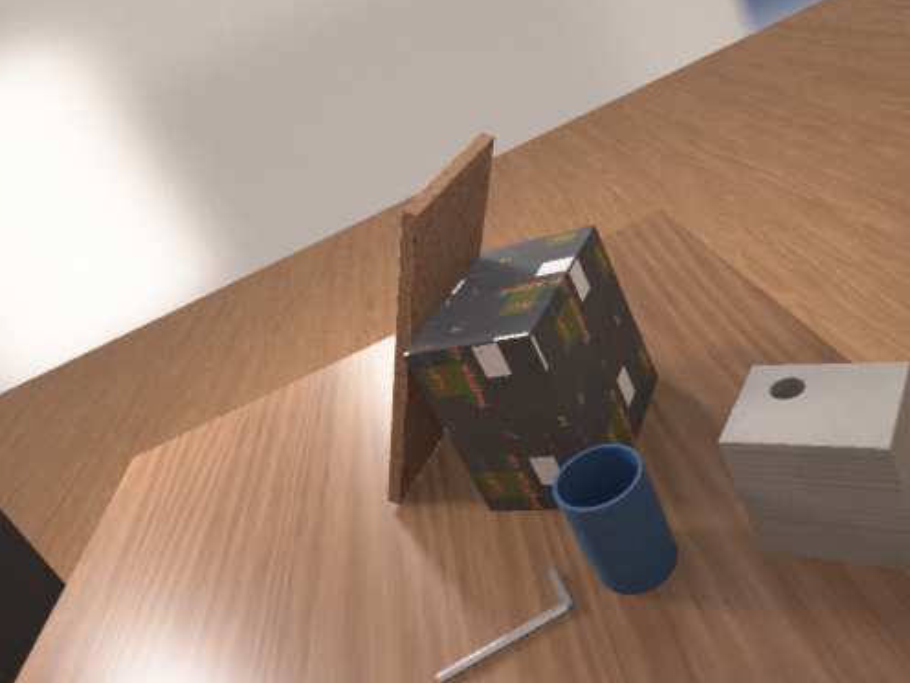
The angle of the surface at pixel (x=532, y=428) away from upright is 0 deg.
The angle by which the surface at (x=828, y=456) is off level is 89 deg.
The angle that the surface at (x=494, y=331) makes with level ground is 1 deg.
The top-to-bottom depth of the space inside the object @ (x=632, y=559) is 0.051 meters.
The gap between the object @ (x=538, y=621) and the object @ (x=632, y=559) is 0.015 meters.
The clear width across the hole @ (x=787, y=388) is 0.015 meters.
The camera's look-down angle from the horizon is 24 deg.
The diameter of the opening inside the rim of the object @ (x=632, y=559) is 0.039 meters.
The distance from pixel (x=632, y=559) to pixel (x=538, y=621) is 0.055 meters.
